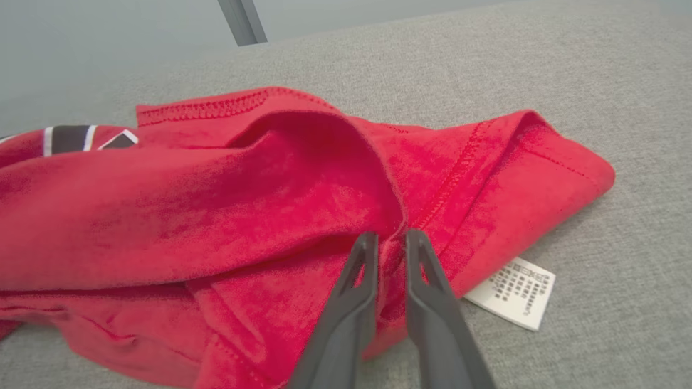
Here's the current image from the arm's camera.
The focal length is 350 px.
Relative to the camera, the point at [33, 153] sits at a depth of 15.4cm.
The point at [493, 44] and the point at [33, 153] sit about 27.9cm from each other.
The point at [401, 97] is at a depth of 22.2cm.
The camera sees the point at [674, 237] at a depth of 12.6cm.
